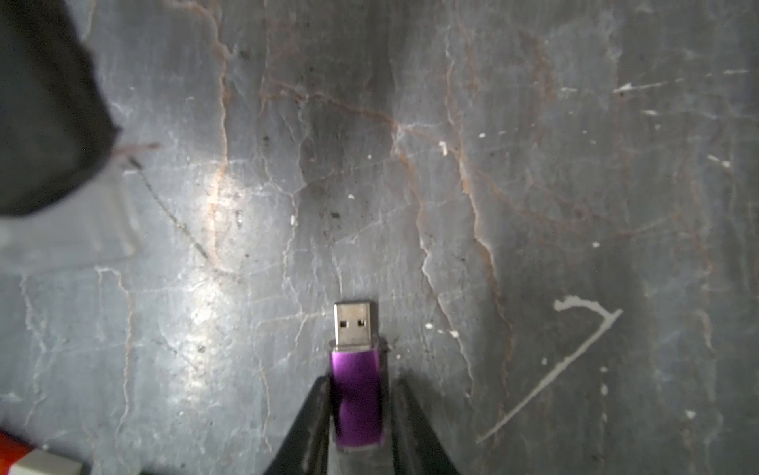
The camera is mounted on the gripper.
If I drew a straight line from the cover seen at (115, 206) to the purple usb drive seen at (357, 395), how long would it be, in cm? 10.4 centimetres
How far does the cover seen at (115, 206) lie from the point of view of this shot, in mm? I'd say 93 millimetres.
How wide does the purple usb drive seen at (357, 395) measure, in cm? Looks like 1.7 centimetres.
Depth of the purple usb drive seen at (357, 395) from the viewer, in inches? Its depth is about 3.6 inches.
